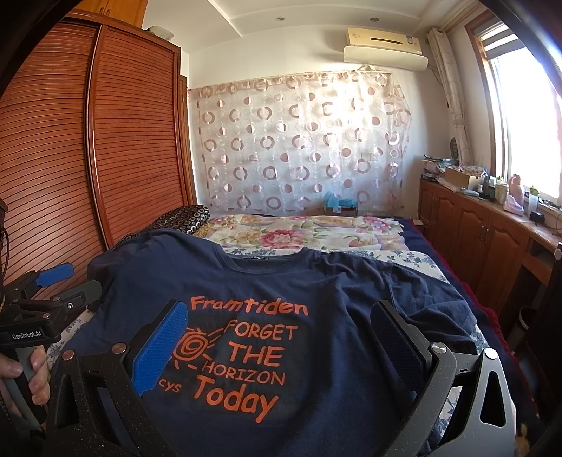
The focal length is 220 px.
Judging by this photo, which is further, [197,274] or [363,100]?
[363,100]

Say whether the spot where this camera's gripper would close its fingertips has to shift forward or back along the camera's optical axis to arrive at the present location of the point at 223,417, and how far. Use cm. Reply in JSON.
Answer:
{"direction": "forward", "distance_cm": 2.3}

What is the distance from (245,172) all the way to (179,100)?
1114mm

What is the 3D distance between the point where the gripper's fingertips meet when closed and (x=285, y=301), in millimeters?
205

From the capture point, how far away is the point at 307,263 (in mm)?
421

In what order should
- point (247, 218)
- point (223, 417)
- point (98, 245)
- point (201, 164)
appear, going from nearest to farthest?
point (223, 417) < point (98, 245) < point (247, 218) < point (201, 164)

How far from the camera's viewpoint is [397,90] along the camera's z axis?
156.0cm

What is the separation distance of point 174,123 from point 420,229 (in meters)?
2.313

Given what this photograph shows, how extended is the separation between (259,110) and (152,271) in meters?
2.052

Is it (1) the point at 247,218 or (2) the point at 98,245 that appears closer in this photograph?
(2) the point at 98,245

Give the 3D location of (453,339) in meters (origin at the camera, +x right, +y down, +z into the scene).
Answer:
(0.159, 0.092, 0.137)

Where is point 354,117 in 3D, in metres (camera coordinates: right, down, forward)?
(0.715, -1.168, 1.771)

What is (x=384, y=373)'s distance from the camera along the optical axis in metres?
0.181

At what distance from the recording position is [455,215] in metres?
1.266

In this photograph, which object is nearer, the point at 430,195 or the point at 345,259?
the point at 345,259

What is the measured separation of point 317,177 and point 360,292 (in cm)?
191.5

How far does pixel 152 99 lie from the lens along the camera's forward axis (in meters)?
0.910

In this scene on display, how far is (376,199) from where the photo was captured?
79.42 inches

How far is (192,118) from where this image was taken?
2.013 m

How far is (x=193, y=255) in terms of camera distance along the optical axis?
42.6 centimetres

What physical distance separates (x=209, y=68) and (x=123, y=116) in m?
1.662

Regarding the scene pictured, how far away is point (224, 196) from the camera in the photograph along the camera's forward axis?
2.331 meters

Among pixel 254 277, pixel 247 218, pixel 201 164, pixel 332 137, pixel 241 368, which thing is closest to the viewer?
pixel 241 368

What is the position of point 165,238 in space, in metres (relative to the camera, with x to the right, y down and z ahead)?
(-0.240, -0.002, 0.414)

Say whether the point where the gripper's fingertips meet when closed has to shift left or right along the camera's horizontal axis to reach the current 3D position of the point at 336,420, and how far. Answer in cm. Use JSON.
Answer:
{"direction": "right", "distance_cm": 5.0}

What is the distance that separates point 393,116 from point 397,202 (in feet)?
2.906

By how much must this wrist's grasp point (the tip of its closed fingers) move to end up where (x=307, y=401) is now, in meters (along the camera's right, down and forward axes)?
(0.025, 0.121, 0.040)
